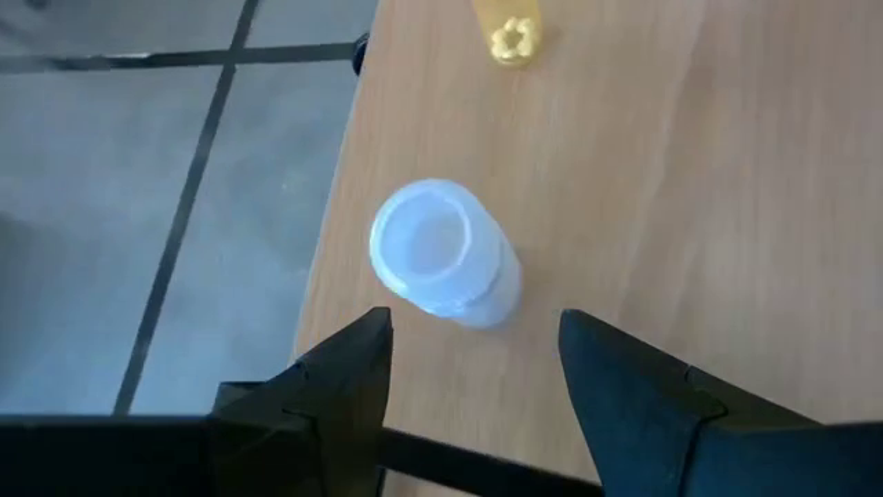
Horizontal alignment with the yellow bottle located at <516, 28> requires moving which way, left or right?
I'd say right.
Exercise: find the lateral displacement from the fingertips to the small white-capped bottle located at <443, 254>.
About 0.4in to the left.
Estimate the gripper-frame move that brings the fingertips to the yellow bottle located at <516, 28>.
Go 0.7in to the right, 3.1in up and 3.7in forward.
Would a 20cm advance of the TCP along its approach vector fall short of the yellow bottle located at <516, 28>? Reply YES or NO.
NO
